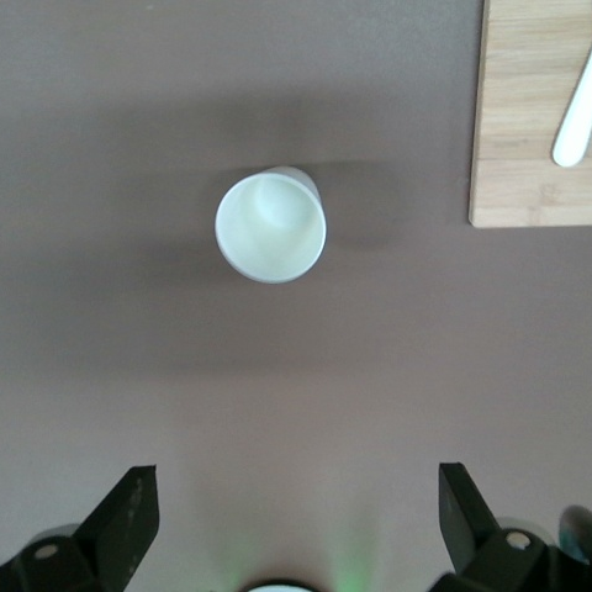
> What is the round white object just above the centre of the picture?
A white cup
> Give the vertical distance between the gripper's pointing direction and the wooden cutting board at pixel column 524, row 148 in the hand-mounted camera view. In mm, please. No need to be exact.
Estimate: 149 mm up.
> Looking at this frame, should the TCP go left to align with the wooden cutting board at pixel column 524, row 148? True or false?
False
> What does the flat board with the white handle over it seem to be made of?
Light-coloured wood
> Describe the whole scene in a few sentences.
The camera looks down at a plain greyish surface with a white cup near the middle. Part of a wooden board with a white handle-like object over it shows in the upper right corner. Two black gripper fingers reach in from the bottom corners, and there is a faint green glow at the bottom edge.
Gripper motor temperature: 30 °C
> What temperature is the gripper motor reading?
30 °C
